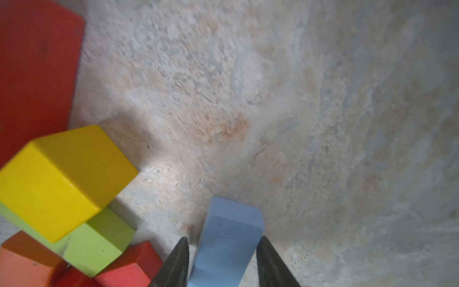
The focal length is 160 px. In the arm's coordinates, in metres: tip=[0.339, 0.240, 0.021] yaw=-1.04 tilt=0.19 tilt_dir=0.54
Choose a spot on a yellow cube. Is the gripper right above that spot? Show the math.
Yellow cube: at (62, 179)
Going straight down, the gripper lands at: (223, 244)
Gap right in the picture: about -0.060 m
Gap up in the picture: about 0.049 m
Picture right, in the arm's axes = (cos(yaw), sin(yaw)) = (cos(-1.04), sin(-1.04)) = (0.506, -0.862)
Picture up, in the arm's axes = (-sin(yaw), cos(yaw)) = (0.862, 0.506)
Move = gap right * picture right + gap up * picture up = -0.060 * (0.506, -0.862) + 0.049 * (0.862, 0.506) = (0.012, 0.077) m
Goal = tip + move = (0.339, 0.240) + (0.012, 0.077) = (0.351, 0.317) m
Distance to move = sqrt(0.012^2 + 0.077^2) = 0.078 m
Lined up (within 0.02 m)? 0.078 >= 0.02, so no
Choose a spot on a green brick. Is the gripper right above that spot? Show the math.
Green brick: at (99, 238)
Going straight down, the gripper lands at: (223, 244)
Gap right in the picture: about -0.066 m
Gap up in the picture: about 0.010 m
Picture right, in the arm's axes = (cos(yaw), sin(yaw)) = (cos(-1.04), sin(-1.04)) = (0.506, -0.862)
Picture up, in the arm's axes = (-sin(yaw), cos(yaw)) = (0.862, 0.506)
Move = gap right * picture right + gap up * picture up = -0.066 * (0.506, -0.862) + 0.010 * (0.862, 0.506) = (-0.025, 0.062) m
Goal = tip + move = (0.339, 0.240) + (-0.025, 0.062) = (0.314, 0.302) m
Distance to move = sqrt((-0.025)^2 + 0.062^2) = 0.067 m
Lined up (within 0.02 m)? 0.067 >= 0.02, so no
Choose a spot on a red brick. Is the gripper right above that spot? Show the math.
Red brick: at (37, 62)
Going straight down, the gripper lands at: (223, 244)
Gap right in the picture: about -0.068 m
Gap up in the picture: about 0.087 m
Picture right, in the arm's axes = (cos(yaw), sin(yaw)) = (cos(-1.04), sin(-1.04)) = (0.506, -0.862)
Picture up, in the arm's axes = (-sin(yaw), cos(yaw)) = (0.862, 0.506)
Move = gap right * picture right + gap up * picture up = -0.068 * (0.506, -0.862) + 0.087 * (0.862, 0.506) = (0.041, 0.103) m
Goal = tip + move = (0.339, 0.240) + (0.041, 0.103) = (0.380, 0.343) m
Distance to move = sqrt(0.041^2 + 0.103^2) = 0.111 m
Lined up (within 0.02 m)? 0.111 >= 0.02, so no
